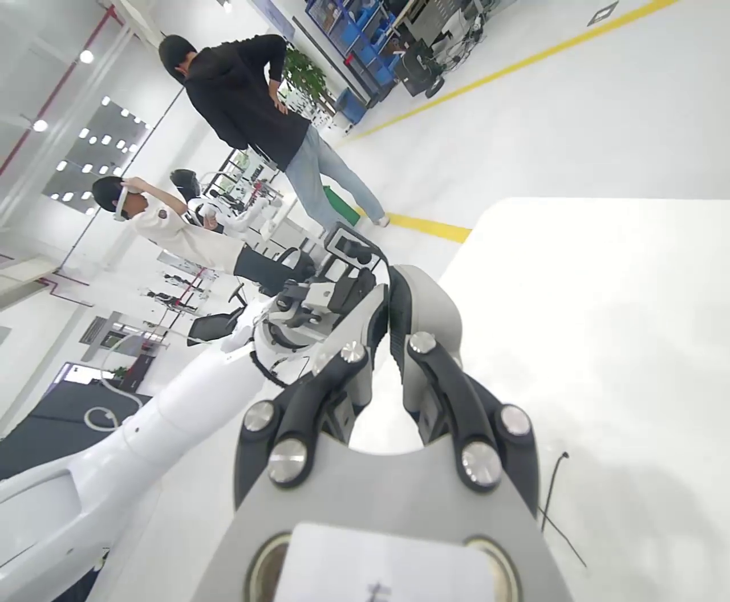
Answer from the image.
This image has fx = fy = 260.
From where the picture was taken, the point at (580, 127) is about 1.33 m away.
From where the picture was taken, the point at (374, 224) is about 2.37 m away.
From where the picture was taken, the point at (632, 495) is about 0.22 m away.
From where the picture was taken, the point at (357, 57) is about 4.22 m away.
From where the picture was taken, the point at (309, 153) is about 1.66 m away.
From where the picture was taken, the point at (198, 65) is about 1.29 m away.
